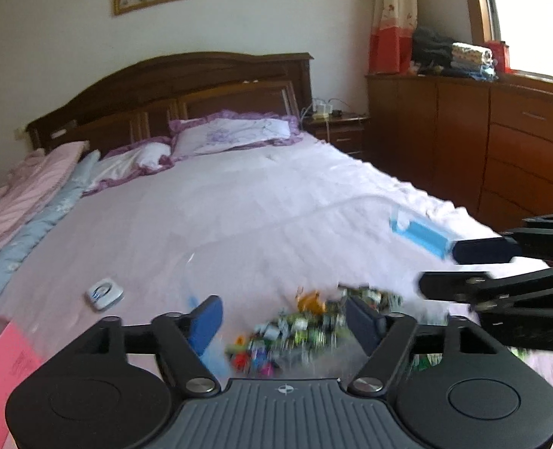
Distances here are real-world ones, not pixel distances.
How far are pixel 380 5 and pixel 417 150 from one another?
1209mm

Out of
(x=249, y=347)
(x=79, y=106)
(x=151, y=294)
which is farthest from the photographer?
(x=79, y=106)

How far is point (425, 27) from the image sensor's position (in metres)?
1.45

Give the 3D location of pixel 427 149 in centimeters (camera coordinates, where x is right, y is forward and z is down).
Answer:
(93.2, 155.8, -47.5)

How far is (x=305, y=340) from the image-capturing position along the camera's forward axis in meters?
0.29

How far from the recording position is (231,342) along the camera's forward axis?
0.36 metres

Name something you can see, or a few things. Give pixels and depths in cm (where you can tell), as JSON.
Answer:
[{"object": "long wooden dresser", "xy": [508, 143], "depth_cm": 96.7}, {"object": "curtained window", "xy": [534, 22]}, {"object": "dark carved wooden headboard", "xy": [173, 86], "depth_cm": 167.8}, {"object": "nightstand", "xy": [336, 128], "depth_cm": 173.4}, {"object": "wide bed", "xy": [240, 208], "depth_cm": 77.9}]

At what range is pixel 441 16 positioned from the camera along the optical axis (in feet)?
4.47

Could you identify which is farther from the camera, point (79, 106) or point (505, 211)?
point (79, 106)

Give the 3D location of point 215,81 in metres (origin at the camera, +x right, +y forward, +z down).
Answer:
(-0.420, 1.738, -0.974)

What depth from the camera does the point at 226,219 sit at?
0.73m

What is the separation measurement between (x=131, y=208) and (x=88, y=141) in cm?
103.8

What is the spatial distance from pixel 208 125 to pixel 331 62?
107.0 cm

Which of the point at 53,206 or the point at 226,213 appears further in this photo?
the point at 53,206

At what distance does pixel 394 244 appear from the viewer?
0.52 m

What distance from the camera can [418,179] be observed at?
1702 millimetres

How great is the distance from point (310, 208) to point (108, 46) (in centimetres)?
189.9

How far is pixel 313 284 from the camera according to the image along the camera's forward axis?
454 mm
